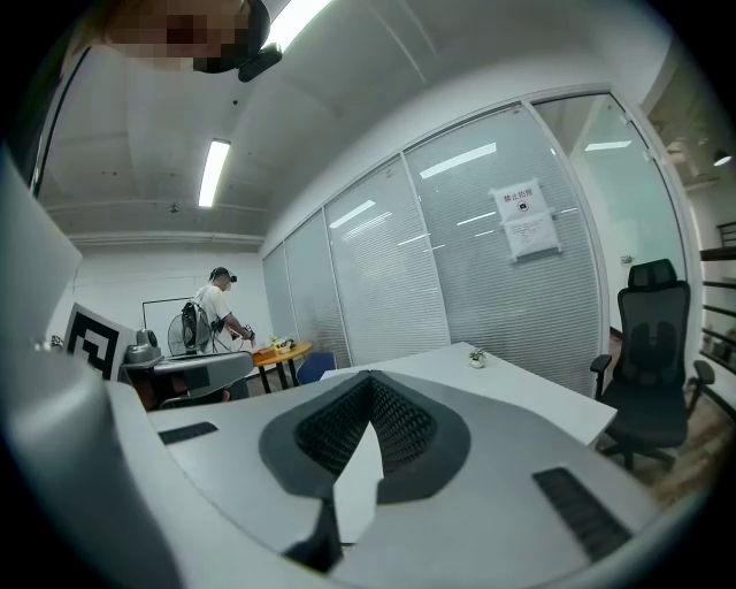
Operator: Distance of point (228,238) from camera < 500 centimeters?
Robot: Yes.
Operator: Let me know the depth of point (303,316). I need it in centimeters.
Robot: 252 centimeters.
Operator: Please give distance of point (303,316) from point (244,224). I need it in centimeters.
Robot: 280 centimeters.
Operator: am i right that point (280,181) is further from camera than point (244,224)
Robot: No.
